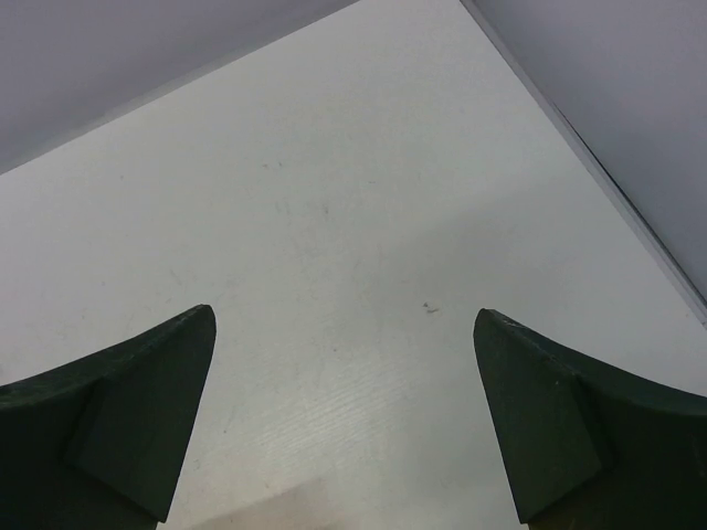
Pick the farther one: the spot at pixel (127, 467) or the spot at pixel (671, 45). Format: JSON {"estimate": "spot at pixel (671, 45)"}
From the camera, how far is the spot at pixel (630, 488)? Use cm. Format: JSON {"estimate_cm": 6.8}
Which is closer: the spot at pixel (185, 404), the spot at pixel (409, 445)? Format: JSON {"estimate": "spot at pixel (185, 404)"}
